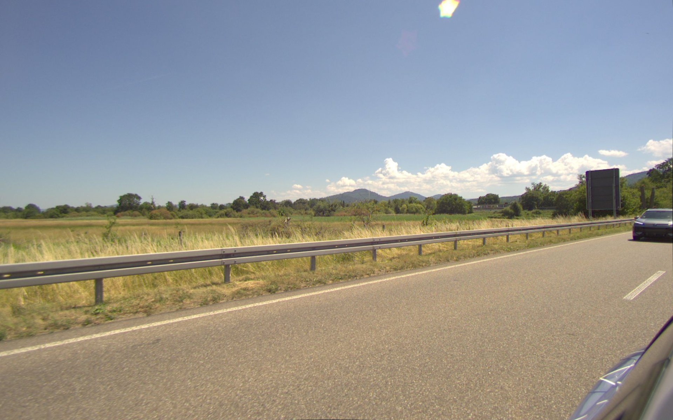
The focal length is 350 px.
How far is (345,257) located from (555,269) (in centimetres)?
544

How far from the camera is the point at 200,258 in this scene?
6100 mm

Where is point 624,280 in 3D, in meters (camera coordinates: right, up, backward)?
(5.95, -1.46, -7.09)

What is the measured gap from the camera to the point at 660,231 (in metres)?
16.1

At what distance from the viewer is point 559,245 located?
13688 mm

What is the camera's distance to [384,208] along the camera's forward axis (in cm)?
2568

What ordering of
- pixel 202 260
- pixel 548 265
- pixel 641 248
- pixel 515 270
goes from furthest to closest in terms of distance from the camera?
pixel 641 248, pixel 548 265, pixel 515 270, pixel 202 260

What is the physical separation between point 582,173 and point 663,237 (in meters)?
33.4

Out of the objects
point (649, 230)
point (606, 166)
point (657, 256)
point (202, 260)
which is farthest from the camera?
point (606, 166)

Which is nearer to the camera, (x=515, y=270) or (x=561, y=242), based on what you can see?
(x=515, y=270)

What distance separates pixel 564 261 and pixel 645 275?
1.95 m

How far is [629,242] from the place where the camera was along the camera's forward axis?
15.0 metres

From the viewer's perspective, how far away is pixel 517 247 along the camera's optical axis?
12620 millimetres

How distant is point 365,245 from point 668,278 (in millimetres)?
6361

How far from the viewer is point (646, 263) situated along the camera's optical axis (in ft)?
30.6

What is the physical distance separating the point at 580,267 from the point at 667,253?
215 inches

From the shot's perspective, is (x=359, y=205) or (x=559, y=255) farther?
(x=359, y=205)

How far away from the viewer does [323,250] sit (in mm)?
7761

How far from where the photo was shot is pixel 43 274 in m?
4.70

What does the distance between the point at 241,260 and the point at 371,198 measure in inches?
781

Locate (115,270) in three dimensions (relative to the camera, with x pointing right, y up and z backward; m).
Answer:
(-3.23, -0.92, -5.19)

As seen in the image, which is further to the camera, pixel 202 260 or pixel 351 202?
pixel 351 202

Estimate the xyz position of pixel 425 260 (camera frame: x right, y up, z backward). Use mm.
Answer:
(2527, -1418, -9378)
